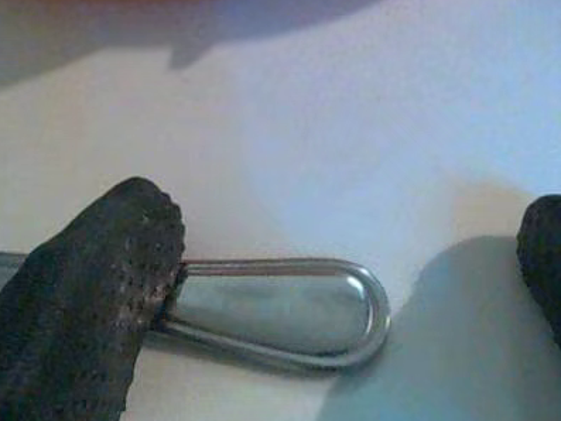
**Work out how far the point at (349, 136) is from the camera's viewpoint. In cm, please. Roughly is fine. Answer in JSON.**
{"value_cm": 13}

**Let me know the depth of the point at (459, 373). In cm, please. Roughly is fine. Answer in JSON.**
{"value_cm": 10}

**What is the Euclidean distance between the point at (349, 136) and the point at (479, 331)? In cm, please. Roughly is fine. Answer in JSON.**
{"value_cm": 5}

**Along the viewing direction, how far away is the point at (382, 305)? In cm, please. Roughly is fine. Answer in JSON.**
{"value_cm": 10}

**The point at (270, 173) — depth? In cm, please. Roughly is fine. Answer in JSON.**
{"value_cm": 12}

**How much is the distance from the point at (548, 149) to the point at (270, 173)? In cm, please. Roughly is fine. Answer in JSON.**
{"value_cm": 6}

